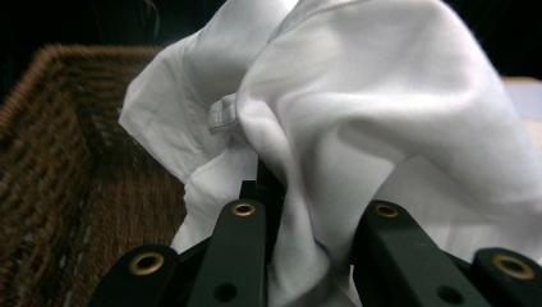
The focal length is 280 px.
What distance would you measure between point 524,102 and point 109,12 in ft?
4.932

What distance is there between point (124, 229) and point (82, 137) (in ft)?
0.306

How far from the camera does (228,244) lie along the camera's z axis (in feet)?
0.202

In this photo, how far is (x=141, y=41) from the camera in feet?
4.914

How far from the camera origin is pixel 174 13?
1.566 metres

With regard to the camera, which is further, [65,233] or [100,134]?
[100,134]

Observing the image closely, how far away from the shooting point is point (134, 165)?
0.932 ft

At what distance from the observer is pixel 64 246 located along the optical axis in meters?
0.214

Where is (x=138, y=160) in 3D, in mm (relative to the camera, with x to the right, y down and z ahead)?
(-139, 7, 290)

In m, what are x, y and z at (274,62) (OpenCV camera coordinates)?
(0.001, -0.027, 0.081)

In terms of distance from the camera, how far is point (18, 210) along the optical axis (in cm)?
17.5

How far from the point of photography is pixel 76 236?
228 millimetres

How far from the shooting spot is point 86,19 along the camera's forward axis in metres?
1.137

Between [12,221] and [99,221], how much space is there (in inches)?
2.83

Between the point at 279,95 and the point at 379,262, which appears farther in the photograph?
the point at 279,95

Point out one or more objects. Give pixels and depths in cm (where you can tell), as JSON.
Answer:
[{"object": "white cloth", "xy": [357, 128]}, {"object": "basket", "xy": [58, 173], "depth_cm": 21.3}]

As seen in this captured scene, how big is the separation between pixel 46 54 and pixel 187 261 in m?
0.236

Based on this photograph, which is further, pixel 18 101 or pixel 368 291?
pixel 18 101
